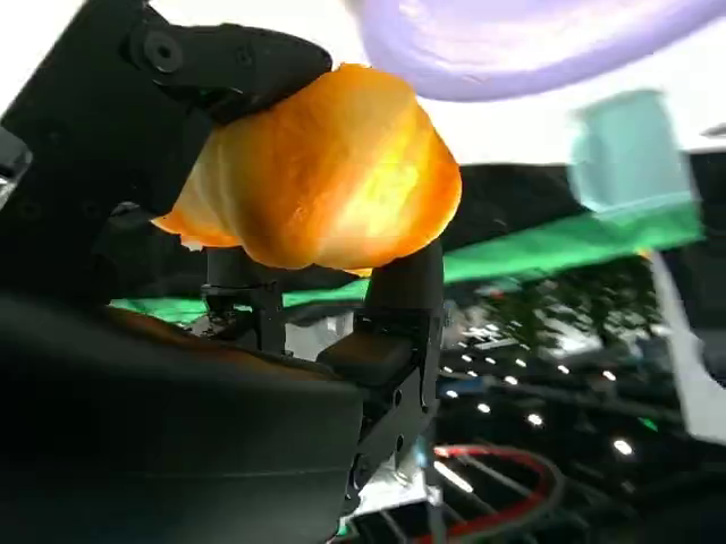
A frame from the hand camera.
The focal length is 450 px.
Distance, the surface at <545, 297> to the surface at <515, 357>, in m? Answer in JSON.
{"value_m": 1.04}
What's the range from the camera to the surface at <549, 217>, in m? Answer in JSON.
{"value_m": 0.93}
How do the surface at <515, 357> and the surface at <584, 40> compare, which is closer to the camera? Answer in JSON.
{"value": "surface at <584, 40>"}
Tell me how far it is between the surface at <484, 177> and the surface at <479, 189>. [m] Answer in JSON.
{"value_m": 0.03}
